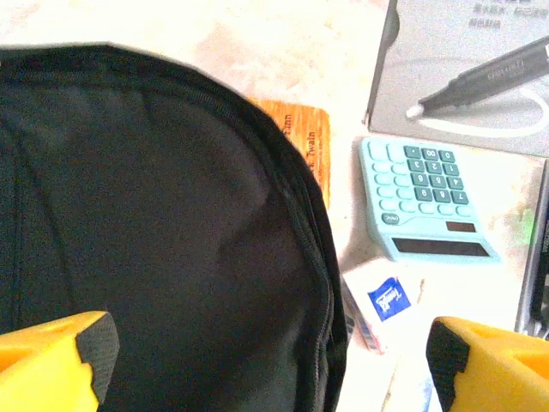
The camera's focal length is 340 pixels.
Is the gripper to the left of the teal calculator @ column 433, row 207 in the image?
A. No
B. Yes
B.
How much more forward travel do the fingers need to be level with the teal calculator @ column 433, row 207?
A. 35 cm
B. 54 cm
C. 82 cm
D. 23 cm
D.
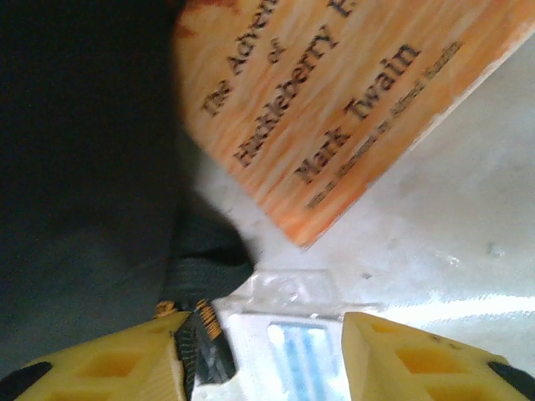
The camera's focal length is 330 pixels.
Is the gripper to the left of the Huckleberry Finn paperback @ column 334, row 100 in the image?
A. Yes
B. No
A.
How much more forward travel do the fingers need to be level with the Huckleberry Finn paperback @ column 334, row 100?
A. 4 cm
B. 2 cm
A.
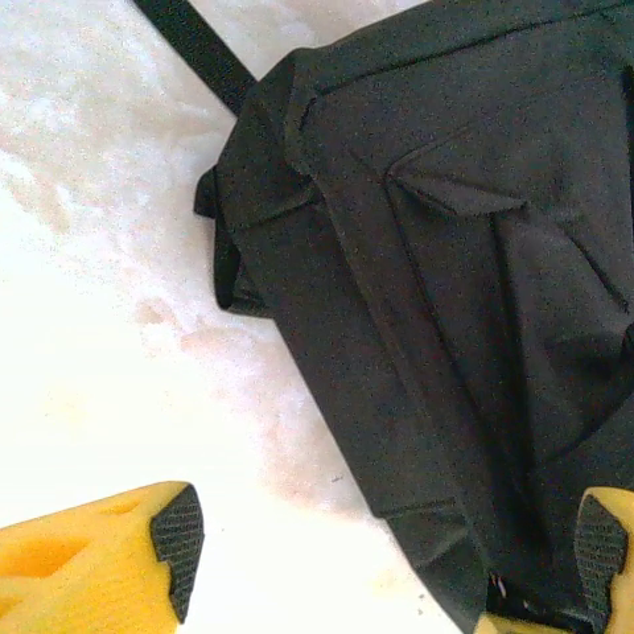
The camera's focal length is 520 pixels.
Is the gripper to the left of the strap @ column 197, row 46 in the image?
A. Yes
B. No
B.
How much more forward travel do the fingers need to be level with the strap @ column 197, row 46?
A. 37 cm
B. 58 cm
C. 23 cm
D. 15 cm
C.
